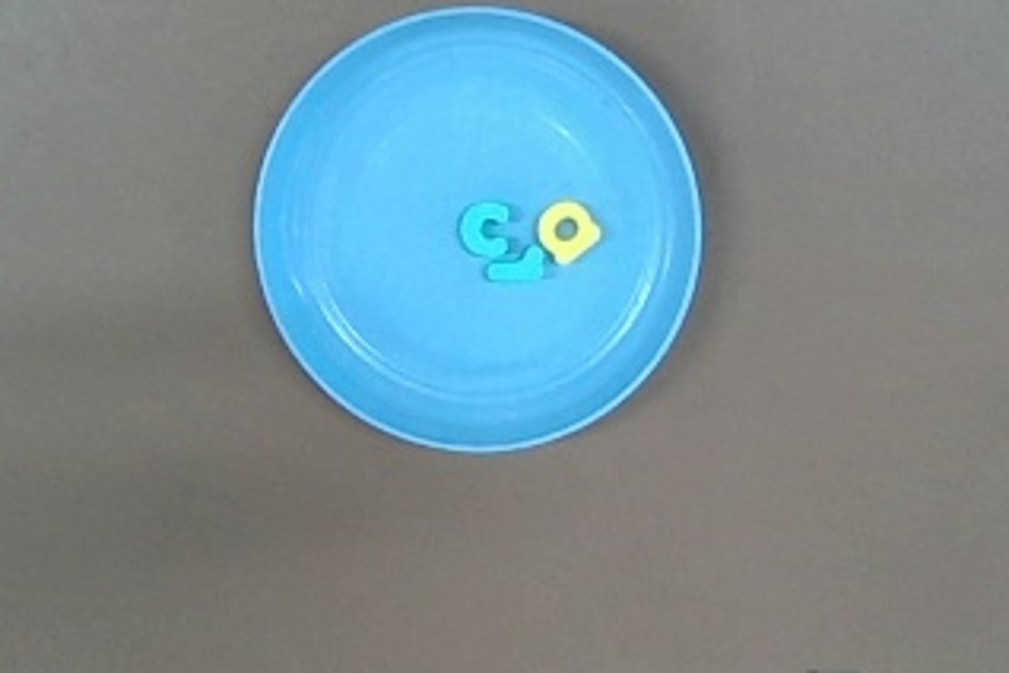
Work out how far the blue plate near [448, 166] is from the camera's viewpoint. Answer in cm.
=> 55.4 cm.
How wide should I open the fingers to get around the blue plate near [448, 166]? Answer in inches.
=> 7.7 in.
